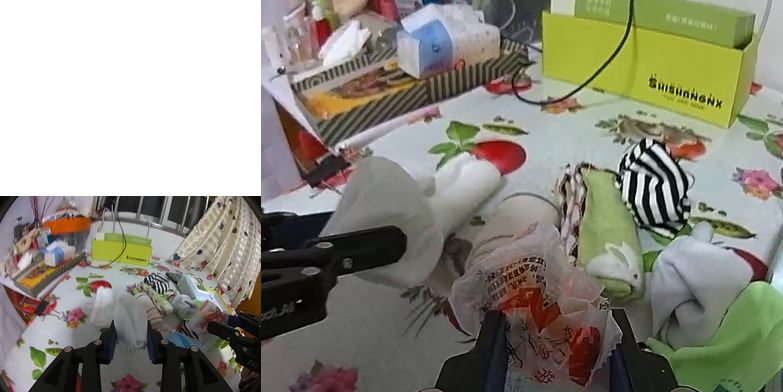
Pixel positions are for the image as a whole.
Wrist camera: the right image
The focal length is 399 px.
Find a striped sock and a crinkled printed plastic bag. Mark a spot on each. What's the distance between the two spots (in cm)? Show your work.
Striped sock: pixel (653, 187), depth ~ 26.3 cm
Crinkled printed plastic bag: pixel (547, 297), depth ~ 12.2 cm
Difference in the image plane ~ 8.4 cm
Depth difference = 26.3 - 12.2 = 14.1 cm
Total distance = sqrt(difference in the image plane**2 + depth difference**2) = sqrt(8.4**2 + 14.1**2) = 16.4 cm
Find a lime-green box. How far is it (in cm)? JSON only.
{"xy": [650, 64], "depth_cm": 44.3}
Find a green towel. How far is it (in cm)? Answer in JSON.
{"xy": [608, 232], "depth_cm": 25.5}
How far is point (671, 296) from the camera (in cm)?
19.5
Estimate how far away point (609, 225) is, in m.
0.260
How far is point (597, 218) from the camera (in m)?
0.263
